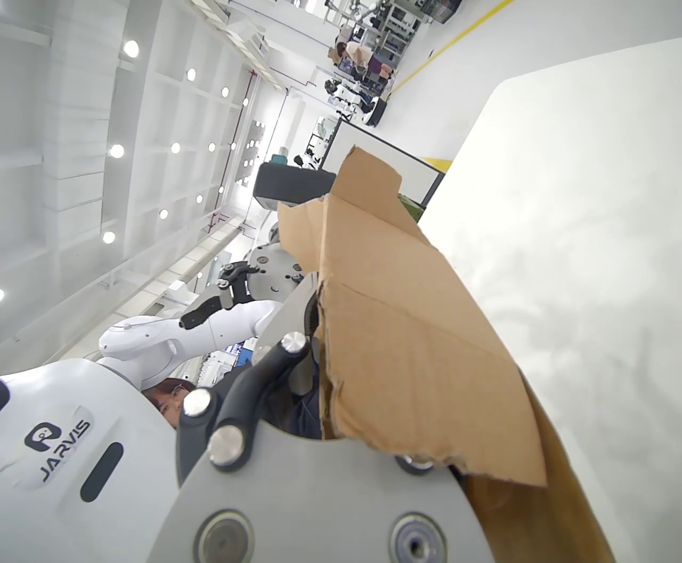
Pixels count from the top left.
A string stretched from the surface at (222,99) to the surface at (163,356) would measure 7859 mm.
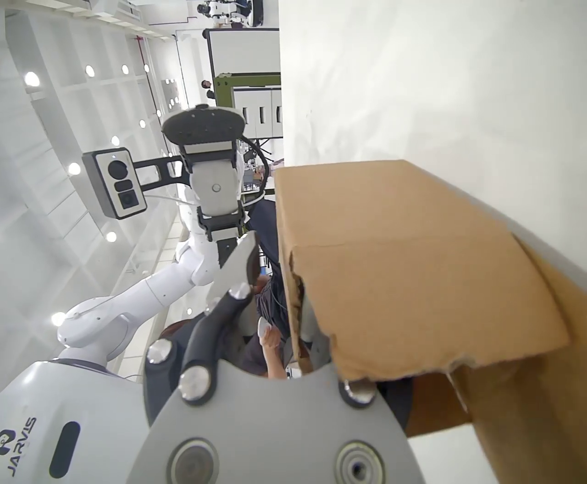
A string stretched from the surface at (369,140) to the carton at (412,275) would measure 136 mm.
